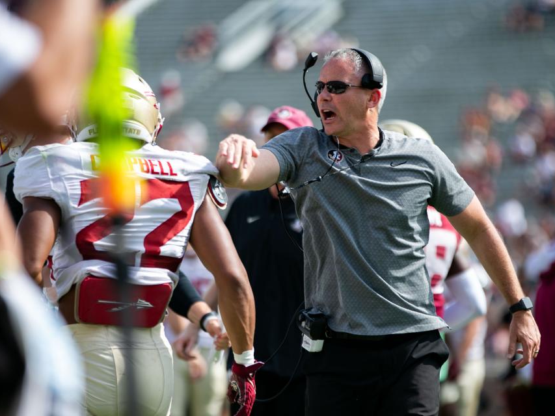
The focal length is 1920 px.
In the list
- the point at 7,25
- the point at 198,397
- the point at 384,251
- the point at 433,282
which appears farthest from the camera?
the point at 198,397

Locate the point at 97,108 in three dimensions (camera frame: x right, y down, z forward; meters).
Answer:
(-0.40, -0.22, 4.22)

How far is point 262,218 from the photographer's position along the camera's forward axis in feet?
36.9

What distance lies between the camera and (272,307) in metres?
10.8

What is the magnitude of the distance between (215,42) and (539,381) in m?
40.3

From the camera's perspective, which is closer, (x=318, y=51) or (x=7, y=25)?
(x=7, y=25)

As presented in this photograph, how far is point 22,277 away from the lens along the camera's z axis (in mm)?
4318

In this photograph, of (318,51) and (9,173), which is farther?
(318,51)

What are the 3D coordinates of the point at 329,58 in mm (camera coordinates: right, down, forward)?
(247, -708, 9111)

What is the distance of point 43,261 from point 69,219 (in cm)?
27

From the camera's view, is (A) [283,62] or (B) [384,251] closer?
(B) [384,251]

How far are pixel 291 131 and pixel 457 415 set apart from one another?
10036 mm

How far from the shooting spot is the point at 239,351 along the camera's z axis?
27.8ft

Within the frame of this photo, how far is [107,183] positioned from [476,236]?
5115 mm

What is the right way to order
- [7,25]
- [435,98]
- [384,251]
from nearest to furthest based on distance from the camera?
[7,25], [384,251], [435,98]

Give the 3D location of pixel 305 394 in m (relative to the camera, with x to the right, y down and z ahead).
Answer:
(0.14, 0.93, 9.59)

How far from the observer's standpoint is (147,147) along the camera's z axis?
26.3 ft

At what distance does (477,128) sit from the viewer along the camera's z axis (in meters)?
45.4

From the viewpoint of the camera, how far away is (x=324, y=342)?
863 cm

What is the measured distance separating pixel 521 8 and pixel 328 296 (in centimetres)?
4493

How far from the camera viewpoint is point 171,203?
25.9 ft

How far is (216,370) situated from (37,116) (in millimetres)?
12717

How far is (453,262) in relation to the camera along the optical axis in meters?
12.0
